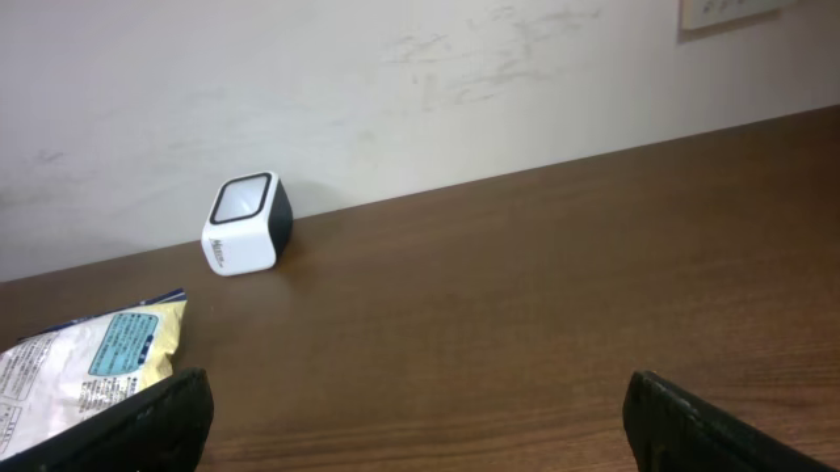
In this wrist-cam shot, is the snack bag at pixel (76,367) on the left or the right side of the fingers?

left

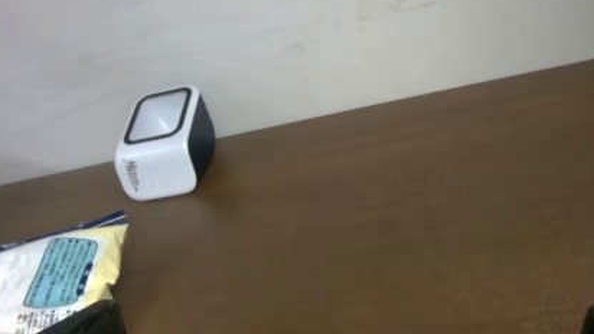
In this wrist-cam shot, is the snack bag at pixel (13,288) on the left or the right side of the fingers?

left

